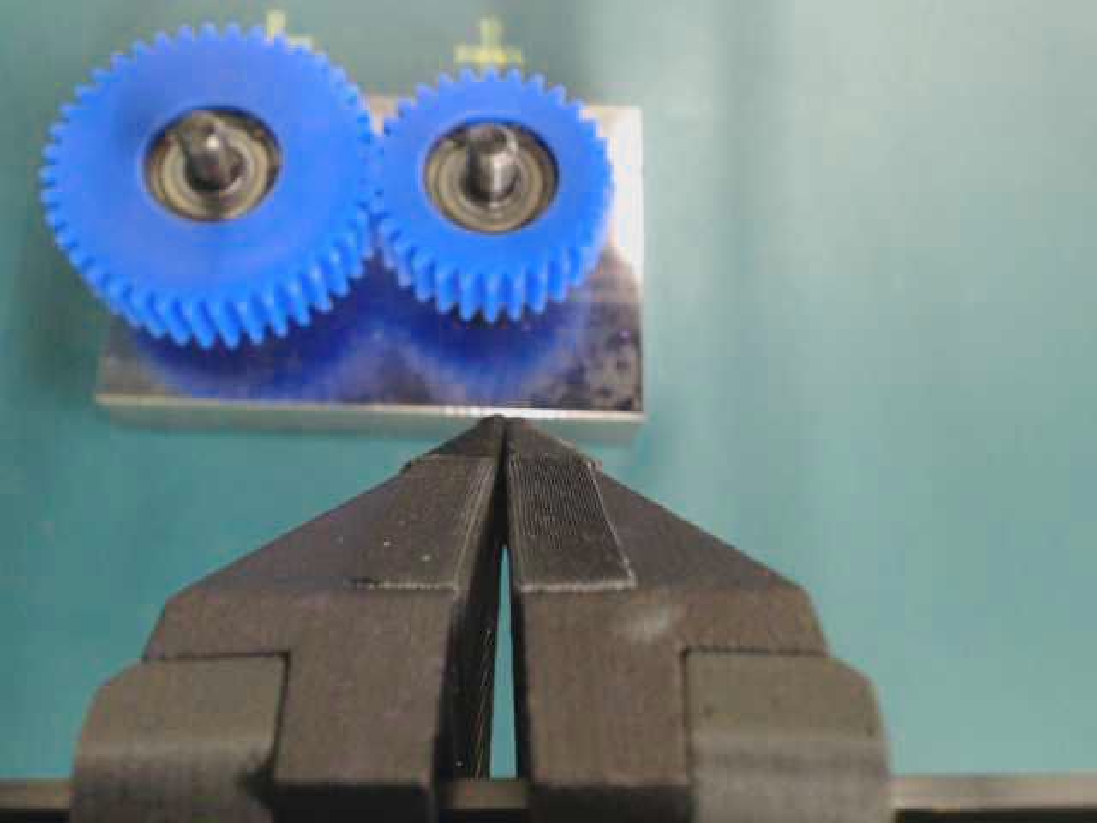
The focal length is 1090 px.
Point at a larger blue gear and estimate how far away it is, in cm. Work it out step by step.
Pixel: (184, 278)
Edge pixels: (43, 186), (369, 186)
Span in the image = 369 - 43 = 326 px
Physical span: about 7.4 cm
Depth = focal length * physical span / span in the image = 1090 * 7.4 / 326 = 24.7 cm
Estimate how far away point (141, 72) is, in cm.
25.6
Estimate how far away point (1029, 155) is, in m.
0.321
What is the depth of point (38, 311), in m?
0.292
